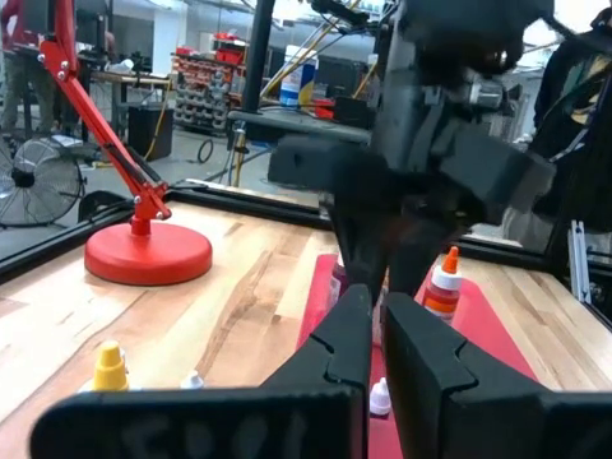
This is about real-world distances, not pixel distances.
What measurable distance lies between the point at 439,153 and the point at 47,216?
8.515 feet

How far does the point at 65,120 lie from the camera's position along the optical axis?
3.62 metres

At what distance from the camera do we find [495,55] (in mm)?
210

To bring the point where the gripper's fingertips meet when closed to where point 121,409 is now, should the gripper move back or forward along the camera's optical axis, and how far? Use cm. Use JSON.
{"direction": "back", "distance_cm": 7.3}

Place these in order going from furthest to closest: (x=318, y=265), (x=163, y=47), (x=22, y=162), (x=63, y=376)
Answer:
1. (x=163, y=47)
2. (x=22, y=162)
3. (x=318, y=265)
4. (x=63, y=376)

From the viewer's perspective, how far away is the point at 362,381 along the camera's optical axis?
6.0 cm

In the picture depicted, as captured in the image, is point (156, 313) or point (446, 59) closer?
point (446, 59)

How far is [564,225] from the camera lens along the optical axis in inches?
27.04

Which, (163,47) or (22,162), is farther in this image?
(163,47)

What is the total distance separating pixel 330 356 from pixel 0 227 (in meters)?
2.77

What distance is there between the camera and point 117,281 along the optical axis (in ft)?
1.55

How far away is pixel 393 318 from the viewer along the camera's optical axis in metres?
0.09

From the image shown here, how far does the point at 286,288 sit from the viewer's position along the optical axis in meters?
0.51

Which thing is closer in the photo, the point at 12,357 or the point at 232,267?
the point at 12,357

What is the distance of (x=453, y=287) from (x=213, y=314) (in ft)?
0.81

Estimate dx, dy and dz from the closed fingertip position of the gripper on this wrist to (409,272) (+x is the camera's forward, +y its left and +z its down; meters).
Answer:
(0.174, -0.053, 0.010)

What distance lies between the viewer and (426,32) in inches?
8.30

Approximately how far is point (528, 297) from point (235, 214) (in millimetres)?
507

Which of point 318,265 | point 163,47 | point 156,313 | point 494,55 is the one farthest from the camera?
point 163,47

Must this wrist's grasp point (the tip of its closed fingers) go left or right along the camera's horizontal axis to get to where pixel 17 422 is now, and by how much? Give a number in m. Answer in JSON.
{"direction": "left", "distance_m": 0.210}

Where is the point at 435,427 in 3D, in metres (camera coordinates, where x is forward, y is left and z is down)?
(0.063, -0.020, 0.031)

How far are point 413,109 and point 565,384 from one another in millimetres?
367

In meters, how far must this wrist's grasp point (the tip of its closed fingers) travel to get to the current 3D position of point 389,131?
0.17

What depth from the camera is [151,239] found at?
0.54m

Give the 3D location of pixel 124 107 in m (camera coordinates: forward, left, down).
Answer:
(3.593, 1.509, -1.018)

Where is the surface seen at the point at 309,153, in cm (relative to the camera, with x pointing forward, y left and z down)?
(21.1, -0.2, -3.8)

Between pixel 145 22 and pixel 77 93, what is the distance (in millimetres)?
4954
